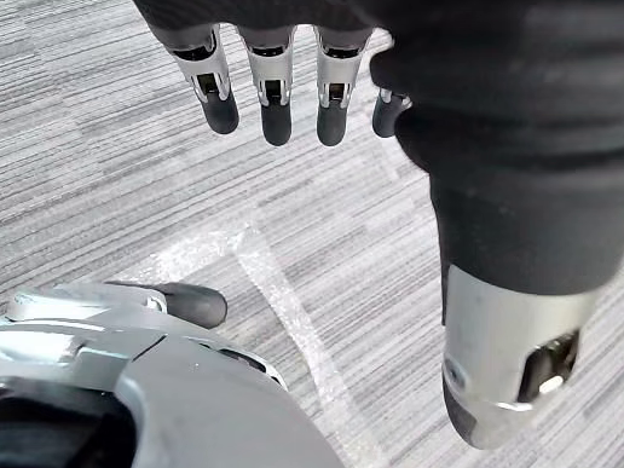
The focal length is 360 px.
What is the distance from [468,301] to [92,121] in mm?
613

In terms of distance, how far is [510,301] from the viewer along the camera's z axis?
0.071 metres

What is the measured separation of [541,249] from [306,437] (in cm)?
12.9

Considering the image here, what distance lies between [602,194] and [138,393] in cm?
14.5

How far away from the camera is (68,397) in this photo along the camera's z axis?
0.138 m

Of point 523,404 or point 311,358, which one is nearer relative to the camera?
point 523,404

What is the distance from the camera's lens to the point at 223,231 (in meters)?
0.570

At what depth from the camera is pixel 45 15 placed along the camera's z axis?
0.545 meters

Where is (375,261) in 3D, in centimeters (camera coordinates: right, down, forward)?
(11.0, 4.8, 63.1)

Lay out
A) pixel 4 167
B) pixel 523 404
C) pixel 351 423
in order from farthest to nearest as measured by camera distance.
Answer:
pixel 351 423
pixel 4 167
pixel 523 404

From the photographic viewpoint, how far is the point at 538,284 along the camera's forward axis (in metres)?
0.067

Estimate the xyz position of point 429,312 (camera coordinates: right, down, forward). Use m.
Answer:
(0.210, 0.140, 0.650)

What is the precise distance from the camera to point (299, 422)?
162 mm

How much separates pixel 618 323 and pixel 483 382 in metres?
0.923

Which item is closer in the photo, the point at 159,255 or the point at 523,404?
the point at 523,404

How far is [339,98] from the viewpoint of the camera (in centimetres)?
16.9

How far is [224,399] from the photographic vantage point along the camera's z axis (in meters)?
0.145

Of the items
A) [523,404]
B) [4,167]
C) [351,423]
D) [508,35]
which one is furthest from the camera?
[351,423]

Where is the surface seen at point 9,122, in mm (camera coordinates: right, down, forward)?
(-427, -157, 517)

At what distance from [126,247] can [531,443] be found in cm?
78.8

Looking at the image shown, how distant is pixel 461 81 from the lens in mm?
54

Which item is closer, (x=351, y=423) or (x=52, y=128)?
(x=52, y=128)

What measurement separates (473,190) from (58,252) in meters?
0.587
